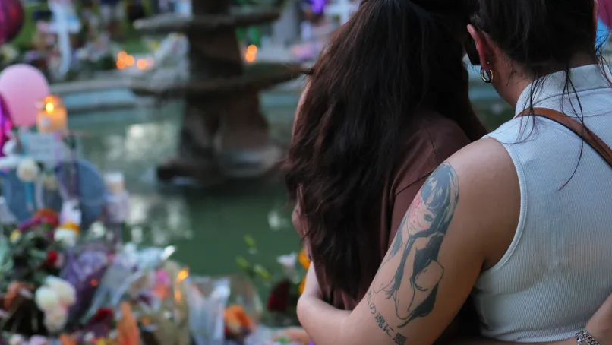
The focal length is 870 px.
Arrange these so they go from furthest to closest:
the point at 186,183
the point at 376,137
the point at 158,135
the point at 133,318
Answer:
the point at 158,135 > the point at 186,183 > the point at 133,318 > the point at 376,137

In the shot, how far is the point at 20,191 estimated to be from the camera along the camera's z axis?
4503 mm

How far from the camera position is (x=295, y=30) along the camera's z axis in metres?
15.8

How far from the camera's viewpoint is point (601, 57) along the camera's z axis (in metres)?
1.32

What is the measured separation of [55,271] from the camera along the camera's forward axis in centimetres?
317

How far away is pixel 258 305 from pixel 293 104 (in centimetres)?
787

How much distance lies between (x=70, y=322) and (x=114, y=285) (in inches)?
7.8

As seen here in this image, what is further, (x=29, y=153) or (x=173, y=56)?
(x=173, y=56)

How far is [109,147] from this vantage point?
31.5 feet

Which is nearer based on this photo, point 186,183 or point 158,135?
point 186,183

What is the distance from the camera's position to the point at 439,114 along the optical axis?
1453 mm

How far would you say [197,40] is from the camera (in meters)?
7.52

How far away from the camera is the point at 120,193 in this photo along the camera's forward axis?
4.77 meters

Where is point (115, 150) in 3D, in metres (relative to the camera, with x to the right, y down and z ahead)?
(-2.07, -0.24, 9.38)

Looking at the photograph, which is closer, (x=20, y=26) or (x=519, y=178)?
(x=519, y=178)

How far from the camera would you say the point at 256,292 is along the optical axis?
3.94 meters

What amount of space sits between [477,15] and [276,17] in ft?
20.5

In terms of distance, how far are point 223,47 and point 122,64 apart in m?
6.96

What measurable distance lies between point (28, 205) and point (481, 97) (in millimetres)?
7480

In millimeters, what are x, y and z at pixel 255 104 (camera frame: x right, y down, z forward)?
(-449, -604, 7707)

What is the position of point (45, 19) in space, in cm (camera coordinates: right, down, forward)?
(-452, -266, 1502)

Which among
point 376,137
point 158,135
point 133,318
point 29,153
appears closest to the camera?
point 376,137

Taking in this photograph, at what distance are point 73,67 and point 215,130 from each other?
268 inches
